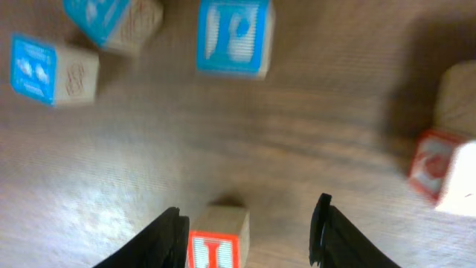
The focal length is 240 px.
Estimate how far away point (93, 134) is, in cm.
16.9
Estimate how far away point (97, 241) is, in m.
0.188
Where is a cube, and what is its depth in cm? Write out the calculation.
Location: (55, 70)
Edges: (45, 103), (58, 46)
Size in the image = sqrt((58 - 45)**2 + (103 - 46)**2) = 58 px
True size ~ 3.3 cm
Distance from the camera = focal length * true size / size in the image = 240 * 3.3 / 58 = 13.7 cm
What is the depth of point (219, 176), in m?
0.154
